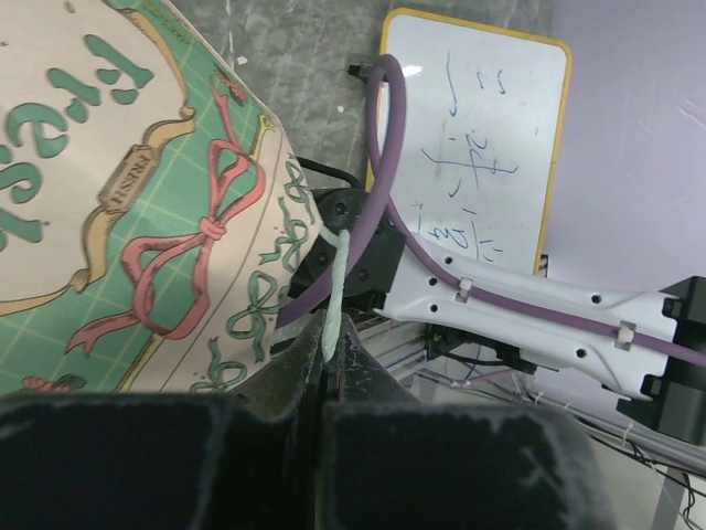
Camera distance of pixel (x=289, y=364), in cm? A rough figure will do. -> 10 centimetres
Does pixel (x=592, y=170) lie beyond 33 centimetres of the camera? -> yes
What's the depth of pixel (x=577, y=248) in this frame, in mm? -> 801 millimetres
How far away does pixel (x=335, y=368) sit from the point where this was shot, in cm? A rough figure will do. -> 9 centimetres
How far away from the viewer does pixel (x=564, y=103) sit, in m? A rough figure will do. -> 0.46 metres
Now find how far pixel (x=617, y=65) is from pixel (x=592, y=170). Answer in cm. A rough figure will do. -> 17 centimetres
